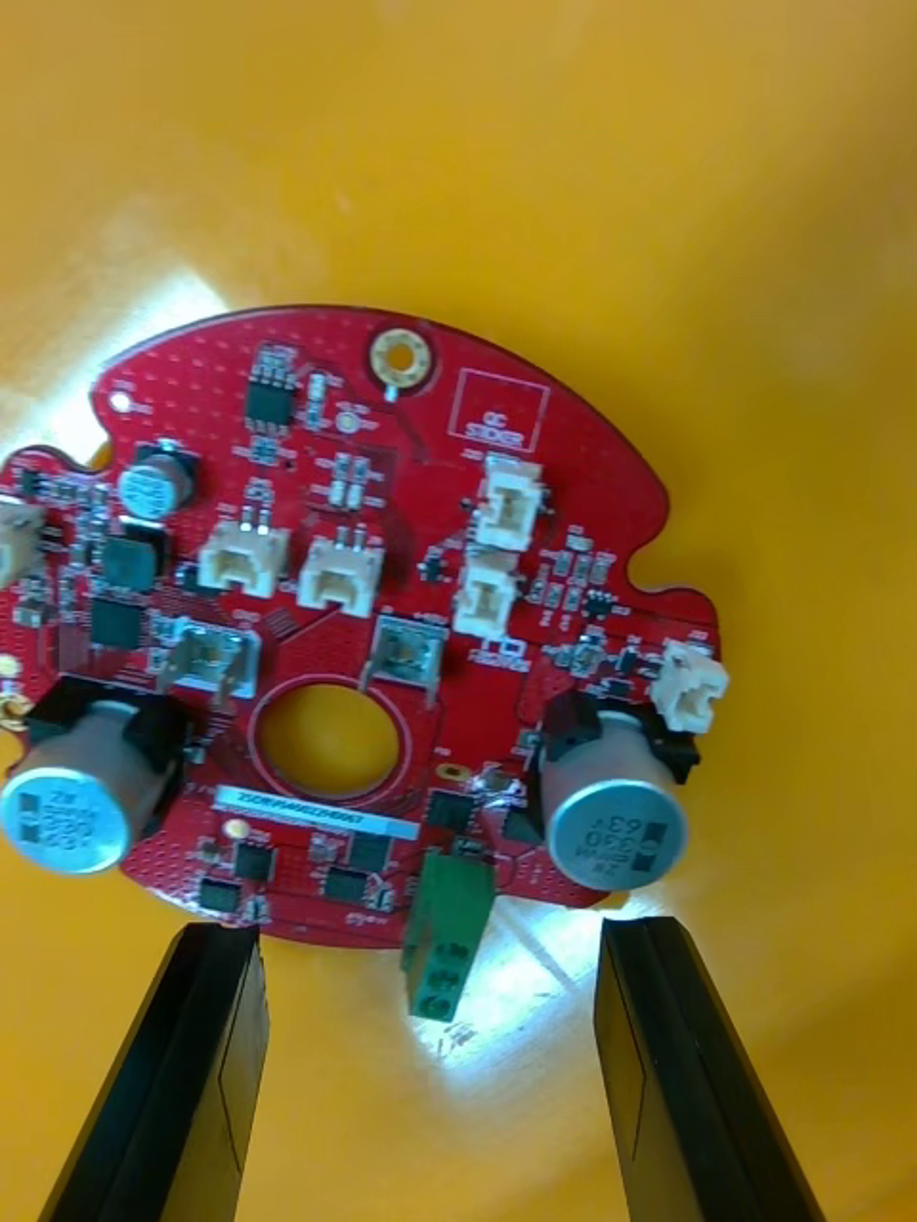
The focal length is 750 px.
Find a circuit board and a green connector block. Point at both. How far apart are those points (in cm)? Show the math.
Circuit board: pixel (463, 541), depth: about 8.7 cm
Green connector block: pixel (449, 909), depth: about 9.9 cm
Difference in the image plane: about 4.8 cm
Depth difference = 9.9 - 8.7 = 1.2 cm
Distance = sqrt(difference in the image plane^2 + depth difference^2) = sqrt(4.8^2 + 1.2^2) = 4.9 cm
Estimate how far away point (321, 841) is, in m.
0.106
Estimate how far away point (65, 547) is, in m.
0.089
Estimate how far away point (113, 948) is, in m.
0.117
